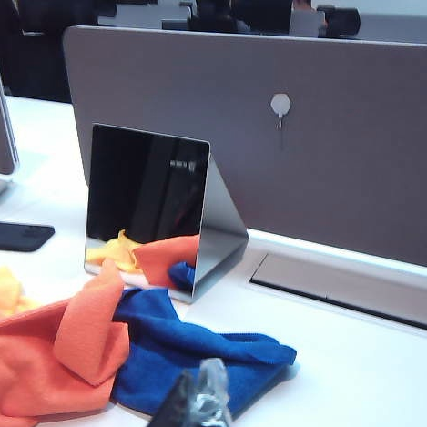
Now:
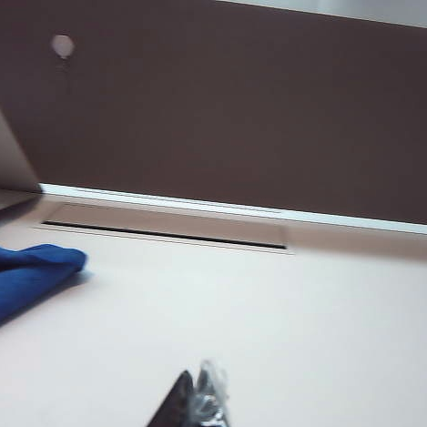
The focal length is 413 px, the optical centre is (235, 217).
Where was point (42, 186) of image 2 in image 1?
[248, 230]
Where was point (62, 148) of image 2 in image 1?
[269, 199]
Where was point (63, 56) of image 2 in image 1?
[280, 115]
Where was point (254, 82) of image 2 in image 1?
out of view
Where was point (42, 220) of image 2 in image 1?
[249, 277]
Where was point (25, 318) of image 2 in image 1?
[242, 422]
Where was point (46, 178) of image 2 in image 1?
[252, 224]
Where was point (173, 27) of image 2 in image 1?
[403, 82]
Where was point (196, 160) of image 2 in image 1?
[410, 223]
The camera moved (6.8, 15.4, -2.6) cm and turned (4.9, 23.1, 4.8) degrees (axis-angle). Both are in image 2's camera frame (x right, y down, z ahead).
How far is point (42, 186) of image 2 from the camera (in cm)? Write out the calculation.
Match in image 1: (248, 230)
Lens distortion: small
Corrected for the turn = (248, 230) rotated by (-4.9, -23.1, -4.8) degrees = (76, 274)
Shift in y = 274 − 186 = 88 px
Pixels from centre = 274 − 217 = 57 px
Depth = (focal length × move down − pixels from centre × move ahead) ÷ shift = (413 × 15.4 − 57 × (-2.6)) ÷ 88 = (6360.2 − (-148.2)) ÷ 88 = 6508.4 ÷ 88 = 74.0 cm
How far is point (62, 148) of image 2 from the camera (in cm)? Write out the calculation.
Match in image 1: (269, 199)
Lens distortion: small
Corrected for the turn = (269, 199) rotated by (-4.9, -23.1, -4.8) degrees = (98, 239)
Shift in y = 239 − 148 = 91 px
Pixels from centre = 239 − 217 = 22 px
Depth = (focal length × move down − pixels from centre × move ahead) ÷ shift = (413 × 15.4 − 22 × (-2.6)) ÷ 91 = (6360.2 − (-57.2)) ÷ 91 = 6417.4 ÷ 91 = 70.5 cm
